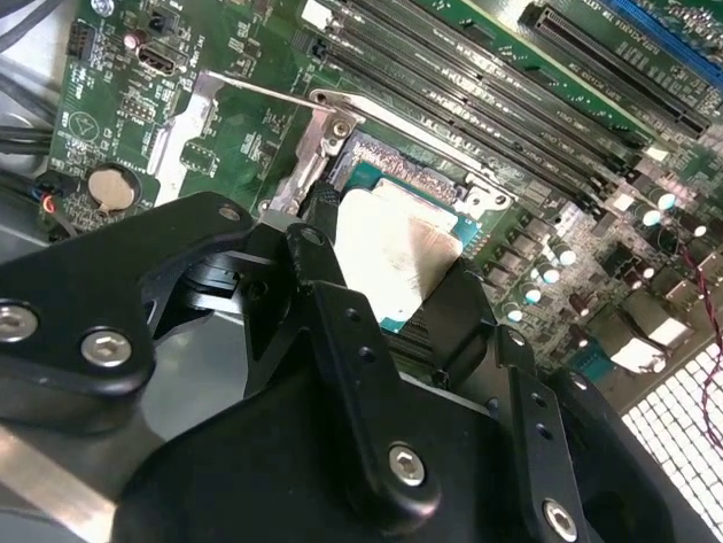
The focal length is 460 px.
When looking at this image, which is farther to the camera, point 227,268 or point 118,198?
point 118,198

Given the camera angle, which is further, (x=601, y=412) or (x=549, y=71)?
(x=549, y=71)

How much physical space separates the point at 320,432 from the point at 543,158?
0.177 metres

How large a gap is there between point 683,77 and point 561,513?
0.195 metres

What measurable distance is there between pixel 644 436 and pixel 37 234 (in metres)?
0.314

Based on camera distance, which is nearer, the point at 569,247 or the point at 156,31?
the point at 156,31

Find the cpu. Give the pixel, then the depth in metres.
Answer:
(396, 254), 0.146 metres

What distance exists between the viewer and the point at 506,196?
21.2 centimetres

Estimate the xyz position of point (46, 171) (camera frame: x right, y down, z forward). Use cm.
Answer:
(-14.0, -4.4, 19.9)

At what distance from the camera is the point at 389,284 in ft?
0.498

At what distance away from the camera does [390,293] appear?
154mm

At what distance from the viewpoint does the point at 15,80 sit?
19.7 centimetres

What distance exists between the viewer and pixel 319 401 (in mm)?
74

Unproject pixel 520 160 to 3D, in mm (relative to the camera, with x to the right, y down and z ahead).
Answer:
(70, -49, 201)

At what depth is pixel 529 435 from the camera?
0.267 ft

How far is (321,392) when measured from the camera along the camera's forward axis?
0.246 ft

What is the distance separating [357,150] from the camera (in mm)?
195

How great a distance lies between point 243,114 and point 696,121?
0.617ft
